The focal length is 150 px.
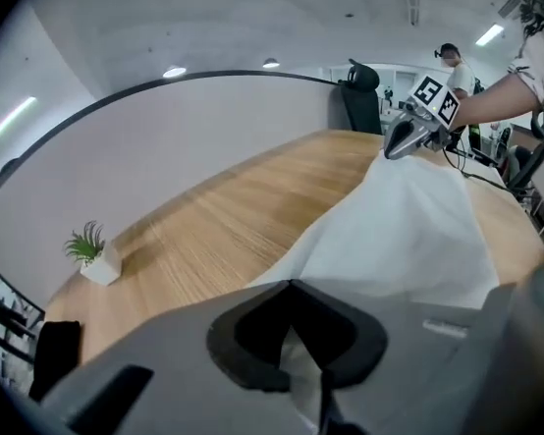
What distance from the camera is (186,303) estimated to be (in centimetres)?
13.3

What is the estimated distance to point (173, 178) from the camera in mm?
297

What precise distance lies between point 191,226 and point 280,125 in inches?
16.96

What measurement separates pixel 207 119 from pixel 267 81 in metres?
0.229

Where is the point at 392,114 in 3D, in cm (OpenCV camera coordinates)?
(153.9, -133.7, 130.3)

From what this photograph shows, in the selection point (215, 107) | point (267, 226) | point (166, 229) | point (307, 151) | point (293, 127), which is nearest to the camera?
point (267, 226)

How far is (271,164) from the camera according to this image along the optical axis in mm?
368

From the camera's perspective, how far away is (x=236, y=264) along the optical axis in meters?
0.162

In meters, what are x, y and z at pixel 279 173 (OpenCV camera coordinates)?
(0.016, -0.099, 0.321)

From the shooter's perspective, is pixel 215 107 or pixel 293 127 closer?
pixel 215 107

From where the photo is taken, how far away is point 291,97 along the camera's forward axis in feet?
1.416

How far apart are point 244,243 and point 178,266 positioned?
92mm

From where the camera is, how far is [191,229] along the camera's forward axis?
0.221 meters

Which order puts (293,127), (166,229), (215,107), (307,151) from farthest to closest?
(293,127) > (307,151) > (215,107) > (166,229)

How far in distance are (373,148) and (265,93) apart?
0.380 m

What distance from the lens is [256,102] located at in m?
0.358

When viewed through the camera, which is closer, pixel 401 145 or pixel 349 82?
pixel 401 145

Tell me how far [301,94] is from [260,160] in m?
0.350

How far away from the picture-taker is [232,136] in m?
0.358

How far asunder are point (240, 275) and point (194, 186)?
0.924 ft

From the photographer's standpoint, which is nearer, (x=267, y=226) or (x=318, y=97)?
(x=267, y=226)

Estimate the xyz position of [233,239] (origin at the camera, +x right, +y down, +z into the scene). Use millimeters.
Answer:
(-51, 28, 192)

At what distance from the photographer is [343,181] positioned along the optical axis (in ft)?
0.849
